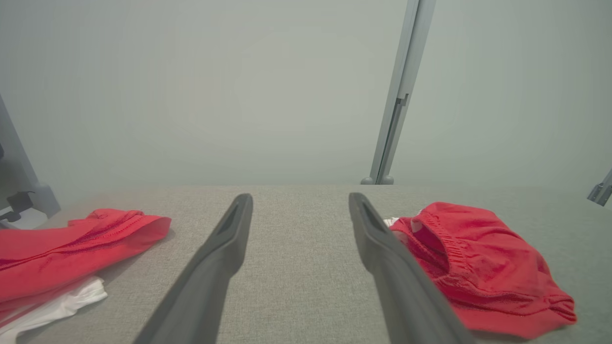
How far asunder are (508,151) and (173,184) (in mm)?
1096

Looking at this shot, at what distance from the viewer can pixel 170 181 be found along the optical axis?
2.283 feet

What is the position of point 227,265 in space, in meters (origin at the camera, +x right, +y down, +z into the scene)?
(-0.025, 0.030, 0.075)

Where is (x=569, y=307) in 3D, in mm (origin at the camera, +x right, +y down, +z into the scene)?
(263, 135, 218)

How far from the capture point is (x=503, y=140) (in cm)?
79.3

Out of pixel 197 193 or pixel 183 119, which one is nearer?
pixel 197 193

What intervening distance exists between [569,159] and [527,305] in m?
1.026

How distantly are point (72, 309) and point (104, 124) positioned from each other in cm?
55.8

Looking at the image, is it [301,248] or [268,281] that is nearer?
[268,281]

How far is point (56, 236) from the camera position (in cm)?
23.0

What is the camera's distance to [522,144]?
2.653 ft

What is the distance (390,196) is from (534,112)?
70.4cm

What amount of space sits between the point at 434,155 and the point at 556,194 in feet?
1.079

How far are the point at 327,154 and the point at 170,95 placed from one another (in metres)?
0.444

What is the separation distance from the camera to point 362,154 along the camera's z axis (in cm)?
75.7

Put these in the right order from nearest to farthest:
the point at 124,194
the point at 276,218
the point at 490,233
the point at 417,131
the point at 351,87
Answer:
the point at 490,233 < the point at 276,218 < the point at 124,194 < the point at 351,87 < the point at 417,131

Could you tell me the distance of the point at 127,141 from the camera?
63.0 centimetres

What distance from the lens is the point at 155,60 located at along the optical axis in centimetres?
56.3

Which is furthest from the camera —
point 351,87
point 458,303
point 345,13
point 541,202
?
point 351,87

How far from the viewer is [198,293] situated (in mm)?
60

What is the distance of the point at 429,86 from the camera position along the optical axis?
2.272ft

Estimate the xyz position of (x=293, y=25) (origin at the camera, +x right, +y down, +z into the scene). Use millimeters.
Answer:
(-30, -343, 578)

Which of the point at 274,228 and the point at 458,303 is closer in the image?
the point at 458,303
